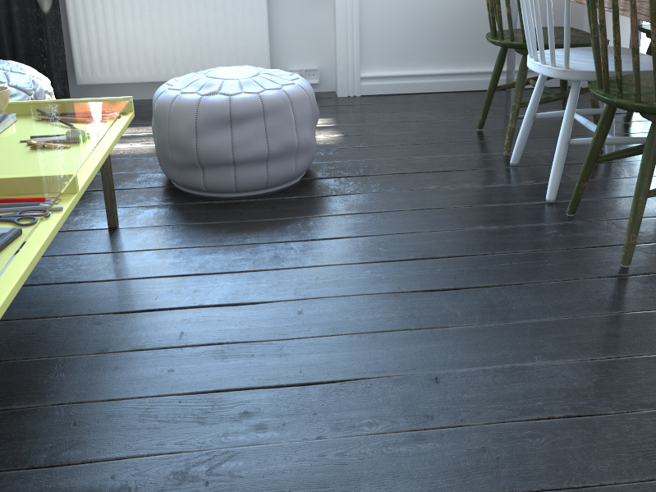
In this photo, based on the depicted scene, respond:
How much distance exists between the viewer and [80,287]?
1.97m

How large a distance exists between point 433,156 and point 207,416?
1665 mm

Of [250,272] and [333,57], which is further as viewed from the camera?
[333,57]

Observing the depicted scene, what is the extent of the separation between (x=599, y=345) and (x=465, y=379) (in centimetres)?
34

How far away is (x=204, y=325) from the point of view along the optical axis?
1.77 m

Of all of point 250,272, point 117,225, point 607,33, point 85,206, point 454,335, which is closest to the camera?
point 454,335

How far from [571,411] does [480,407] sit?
0.17 m

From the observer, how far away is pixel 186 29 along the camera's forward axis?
361 cm

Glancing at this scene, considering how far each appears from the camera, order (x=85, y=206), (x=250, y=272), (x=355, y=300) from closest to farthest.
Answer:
(x=355, y=300), (x=250, y=272), (x=85, y=206)

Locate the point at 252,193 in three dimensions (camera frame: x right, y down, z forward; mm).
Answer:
(-263, -184, 2533)

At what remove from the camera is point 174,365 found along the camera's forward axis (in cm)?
163

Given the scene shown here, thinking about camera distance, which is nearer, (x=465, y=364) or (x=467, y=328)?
(x=465, y=364)

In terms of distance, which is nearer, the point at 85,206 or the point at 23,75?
the point at 85,206

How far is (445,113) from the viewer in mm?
3421

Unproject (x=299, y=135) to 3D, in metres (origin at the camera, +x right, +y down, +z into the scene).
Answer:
(-0.10, -0.38, 2.49)

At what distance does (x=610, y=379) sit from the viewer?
5.01 feet

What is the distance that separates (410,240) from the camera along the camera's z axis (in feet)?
7.08

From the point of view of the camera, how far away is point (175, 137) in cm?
243

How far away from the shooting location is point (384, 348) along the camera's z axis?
1.66 metres

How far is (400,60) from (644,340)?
2430 mm

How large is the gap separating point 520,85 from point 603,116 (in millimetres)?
698

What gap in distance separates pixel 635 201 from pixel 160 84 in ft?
8.75

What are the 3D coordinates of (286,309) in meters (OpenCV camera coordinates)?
(-0.10, 0.15, 1.83)
